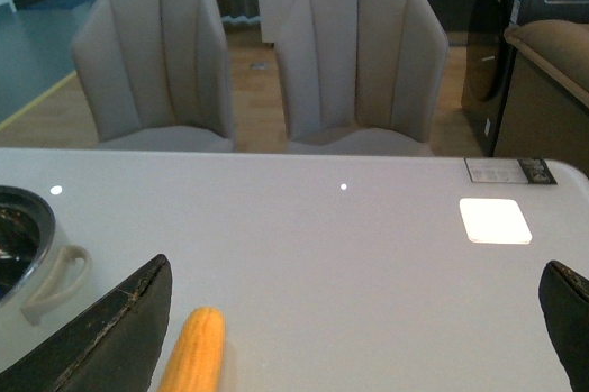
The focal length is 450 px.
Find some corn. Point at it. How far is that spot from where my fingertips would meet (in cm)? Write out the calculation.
Where the fingertips would meet: at (353, 274), depth ≈ 10.0 cm
Corn: at (189, 372), depth ≈ 38.8 cm
Ahead = object depth - fingertip depth = 38.8 - 10.0 = 28.8 cm
Right of the fingertips ≈ -12.0 cm
Down from the fingertips ≈ 15.1 cm
Total distance = √(ahead² + right² + down²) = √(28.8² + (-12.0)² + 15.1²) = 34.7 cm
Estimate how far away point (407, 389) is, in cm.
43.2
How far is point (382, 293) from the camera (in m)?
0.536
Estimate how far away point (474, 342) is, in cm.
47.7
